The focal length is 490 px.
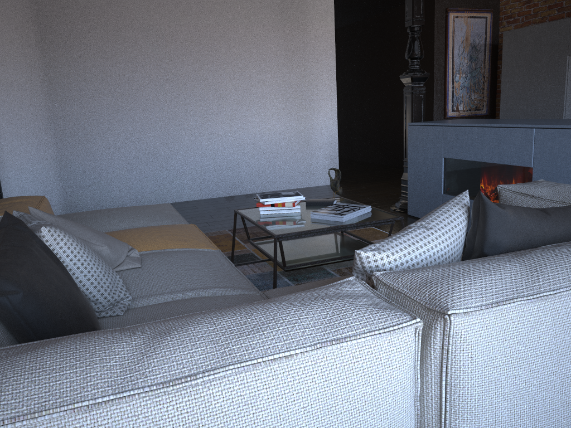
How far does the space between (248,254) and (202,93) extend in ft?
9.43

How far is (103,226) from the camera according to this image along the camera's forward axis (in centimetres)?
302

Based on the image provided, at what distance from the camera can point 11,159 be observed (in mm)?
5173

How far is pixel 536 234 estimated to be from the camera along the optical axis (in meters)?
1.34

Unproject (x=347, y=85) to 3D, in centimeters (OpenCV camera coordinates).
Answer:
(115, -243, 913)

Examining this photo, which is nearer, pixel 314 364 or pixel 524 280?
pixel 314 364

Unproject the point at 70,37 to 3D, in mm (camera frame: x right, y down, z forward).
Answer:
(-2244, -1876, 5163)

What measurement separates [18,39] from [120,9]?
106cm

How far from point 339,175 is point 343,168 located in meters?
4.99

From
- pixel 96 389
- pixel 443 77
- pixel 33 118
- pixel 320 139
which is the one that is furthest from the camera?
pixel 443 77

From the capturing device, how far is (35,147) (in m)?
5.24

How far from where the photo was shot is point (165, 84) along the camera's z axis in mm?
5586

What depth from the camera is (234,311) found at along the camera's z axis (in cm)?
92

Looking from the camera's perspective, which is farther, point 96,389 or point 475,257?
point 475,257

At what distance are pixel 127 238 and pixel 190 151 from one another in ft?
11.2

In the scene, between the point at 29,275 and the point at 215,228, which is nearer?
the point at 29,275

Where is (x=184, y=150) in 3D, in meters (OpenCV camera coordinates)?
(-1.18, -0.79, 5.80)

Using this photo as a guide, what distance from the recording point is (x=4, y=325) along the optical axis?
118 centimetres

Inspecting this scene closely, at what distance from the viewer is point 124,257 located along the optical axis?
202 centimetres

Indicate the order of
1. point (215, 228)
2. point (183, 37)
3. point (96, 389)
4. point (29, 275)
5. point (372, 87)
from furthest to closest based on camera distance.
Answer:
point (372, 87), point (183, 37), point (215, 228), point (29, 275), point (96, 389)

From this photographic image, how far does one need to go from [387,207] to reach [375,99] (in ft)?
12.8

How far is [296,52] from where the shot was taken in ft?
19.9

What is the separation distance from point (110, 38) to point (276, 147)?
2.24 metres
